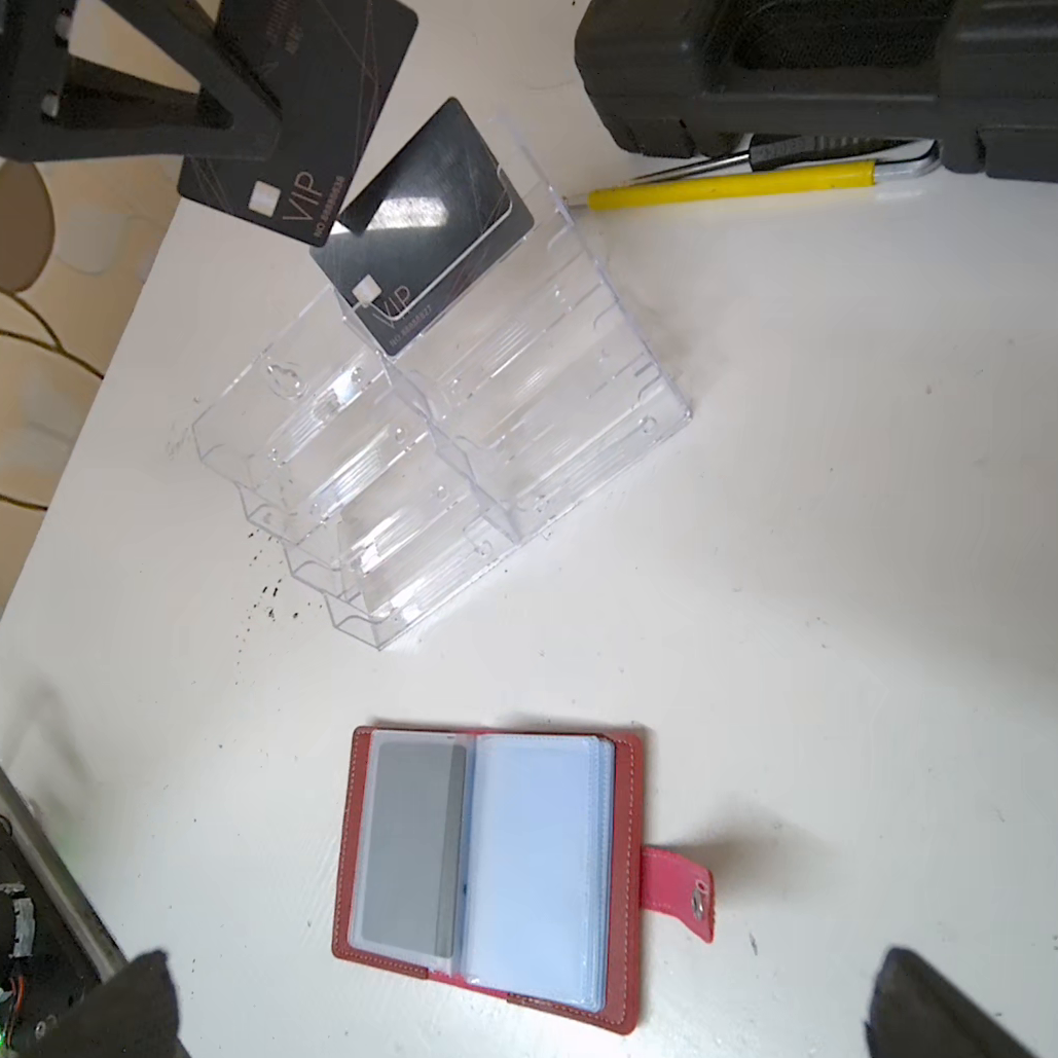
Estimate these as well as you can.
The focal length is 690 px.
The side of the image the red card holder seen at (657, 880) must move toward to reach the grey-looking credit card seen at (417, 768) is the left.
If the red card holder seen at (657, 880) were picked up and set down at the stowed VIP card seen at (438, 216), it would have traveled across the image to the left.
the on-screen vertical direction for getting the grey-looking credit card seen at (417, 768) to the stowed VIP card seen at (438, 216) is up
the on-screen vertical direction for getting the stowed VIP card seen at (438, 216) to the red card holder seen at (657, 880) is down
